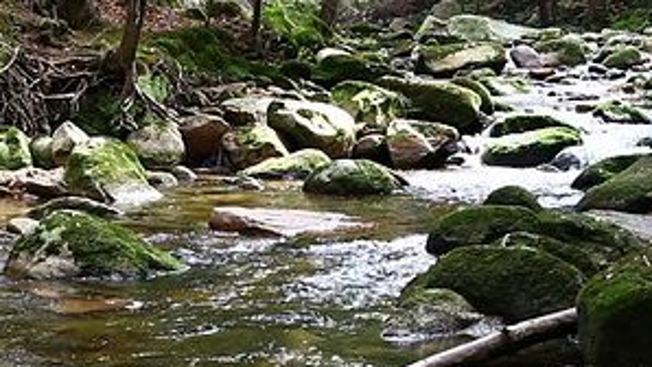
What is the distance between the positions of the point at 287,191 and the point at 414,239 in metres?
3.47

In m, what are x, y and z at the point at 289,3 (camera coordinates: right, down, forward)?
(-0.63, -3.26, 19.67)

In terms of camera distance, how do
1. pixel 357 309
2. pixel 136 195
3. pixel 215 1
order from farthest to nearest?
pixel 215 1, pixel 136 195, pixel 357 309

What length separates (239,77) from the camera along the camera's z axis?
57.7ft

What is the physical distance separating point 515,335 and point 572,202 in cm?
582

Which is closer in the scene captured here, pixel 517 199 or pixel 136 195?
pixel 517 199

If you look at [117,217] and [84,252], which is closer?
[84,252]

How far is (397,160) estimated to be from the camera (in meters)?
14.4

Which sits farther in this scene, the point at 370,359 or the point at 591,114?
the point at 591,114

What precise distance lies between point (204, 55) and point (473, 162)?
548 centimetres

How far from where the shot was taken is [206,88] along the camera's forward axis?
1660 centimetres

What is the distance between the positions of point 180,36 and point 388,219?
338 inches

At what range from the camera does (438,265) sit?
6868 mm

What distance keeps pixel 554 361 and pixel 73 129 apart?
8671 mm

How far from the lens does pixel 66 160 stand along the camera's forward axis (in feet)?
41.3

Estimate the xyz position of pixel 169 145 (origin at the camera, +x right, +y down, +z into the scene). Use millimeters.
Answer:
(-1966, -483, 13946)

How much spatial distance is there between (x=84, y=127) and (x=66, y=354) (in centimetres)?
839

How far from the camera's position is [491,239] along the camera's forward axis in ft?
25.9

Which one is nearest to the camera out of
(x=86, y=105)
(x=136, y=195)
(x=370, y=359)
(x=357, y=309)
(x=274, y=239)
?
(x=370, y=359)

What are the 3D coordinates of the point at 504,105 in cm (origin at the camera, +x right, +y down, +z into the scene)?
(298, -130, 1781)

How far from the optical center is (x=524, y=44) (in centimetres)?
2535

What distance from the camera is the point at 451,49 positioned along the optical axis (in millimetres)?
22699

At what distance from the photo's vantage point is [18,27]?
15.1m
